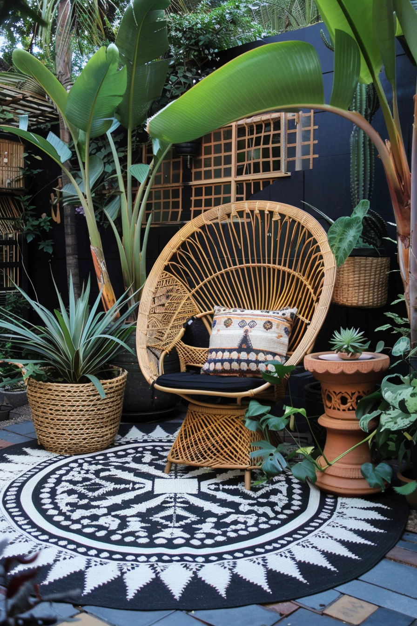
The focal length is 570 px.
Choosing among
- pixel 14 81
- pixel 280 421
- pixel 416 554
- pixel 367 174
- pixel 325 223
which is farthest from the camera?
pixel 14 81

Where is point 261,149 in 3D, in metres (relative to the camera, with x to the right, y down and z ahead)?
(0.34, -1.04, 3.62)

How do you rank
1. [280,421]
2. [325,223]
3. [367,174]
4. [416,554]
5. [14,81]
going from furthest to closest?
[14,81] > [325,223] > [367,174] > [280,421] > [416,554]

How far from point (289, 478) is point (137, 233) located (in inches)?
74.3

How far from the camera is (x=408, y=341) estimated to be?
2303mm

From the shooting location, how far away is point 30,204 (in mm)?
5359

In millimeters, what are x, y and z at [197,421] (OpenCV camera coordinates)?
(-53, 506, 2660)

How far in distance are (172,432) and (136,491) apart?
2.88 ft

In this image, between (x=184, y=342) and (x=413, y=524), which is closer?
(x=413, y=524)

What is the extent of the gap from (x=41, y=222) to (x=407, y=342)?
383 cm

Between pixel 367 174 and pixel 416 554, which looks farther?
pixel 367 174

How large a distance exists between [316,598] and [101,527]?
2.76 ft

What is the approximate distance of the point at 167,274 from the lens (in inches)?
126

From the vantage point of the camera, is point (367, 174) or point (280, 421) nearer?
point (280, 421)

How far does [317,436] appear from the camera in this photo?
9.20 ft

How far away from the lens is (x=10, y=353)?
456 cm

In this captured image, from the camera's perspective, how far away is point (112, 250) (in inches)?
183

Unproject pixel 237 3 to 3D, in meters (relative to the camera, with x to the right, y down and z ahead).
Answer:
(0.19, -2.04, 3.76)

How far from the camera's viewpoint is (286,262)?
320cm

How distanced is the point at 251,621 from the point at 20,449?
73.2 inches

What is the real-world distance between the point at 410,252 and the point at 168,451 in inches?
61.6

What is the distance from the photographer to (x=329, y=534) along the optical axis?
204cm

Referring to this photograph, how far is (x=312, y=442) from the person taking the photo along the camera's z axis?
3.02 m
